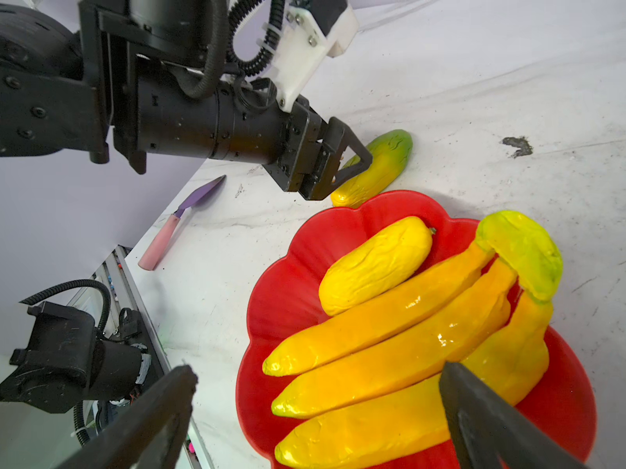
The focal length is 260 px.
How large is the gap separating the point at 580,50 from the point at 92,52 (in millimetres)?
451

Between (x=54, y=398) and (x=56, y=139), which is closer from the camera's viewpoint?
(x=56, y=139)

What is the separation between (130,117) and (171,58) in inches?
1.71

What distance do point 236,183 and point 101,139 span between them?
33.1 cm

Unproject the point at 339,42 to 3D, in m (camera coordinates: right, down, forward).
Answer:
(0.021, -0.141, 0.202)

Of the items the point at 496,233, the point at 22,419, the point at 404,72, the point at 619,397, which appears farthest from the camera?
the point at 22,419

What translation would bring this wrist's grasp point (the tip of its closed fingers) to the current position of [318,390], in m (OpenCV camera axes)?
(0.005, 0.064, 0.110)

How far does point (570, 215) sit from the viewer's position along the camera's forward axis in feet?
0.734

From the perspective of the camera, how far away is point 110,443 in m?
0.063

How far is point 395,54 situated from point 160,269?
53.0cm

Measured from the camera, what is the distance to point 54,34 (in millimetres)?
152

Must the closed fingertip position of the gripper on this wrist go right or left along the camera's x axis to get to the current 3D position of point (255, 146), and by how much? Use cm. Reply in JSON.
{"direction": "left", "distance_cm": 4.6}

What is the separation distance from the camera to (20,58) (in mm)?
125

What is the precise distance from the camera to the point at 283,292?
0.927ft

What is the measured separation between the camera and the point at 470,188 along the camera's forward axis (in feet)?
0.900

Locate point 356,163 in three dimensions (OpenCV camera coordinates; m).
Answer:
(0.047, -0.073, 0.285)

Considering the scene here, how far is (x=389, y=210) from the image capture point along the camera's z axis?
10.15 inches

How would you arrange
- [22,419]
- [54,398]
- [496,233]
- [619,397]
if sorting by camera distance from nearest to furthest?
1. [496,233]
2. [619,397]
3. [54,398]
4. [22,419]

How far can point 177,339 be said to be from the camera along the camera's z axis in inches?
14.67

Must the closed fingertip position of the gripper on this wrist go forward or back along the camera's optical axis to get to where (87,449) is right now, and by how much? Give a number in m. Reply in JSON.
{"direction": "back", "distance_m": 0.034}

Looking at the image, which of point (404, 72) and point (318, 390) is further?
point (404, 72)

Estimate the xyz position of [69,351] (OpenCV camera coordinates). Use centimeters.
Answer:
(-25.5, 11.5, 28.1)

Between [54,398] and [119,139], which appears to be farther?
[54,398]

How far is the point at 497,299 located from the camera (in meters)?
0.163

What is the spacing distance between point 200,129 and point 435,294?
20.7 cm

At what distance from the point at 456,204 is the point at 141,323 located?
0.464m

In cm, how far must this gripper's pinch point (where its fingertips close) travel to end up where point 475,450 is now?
5.3
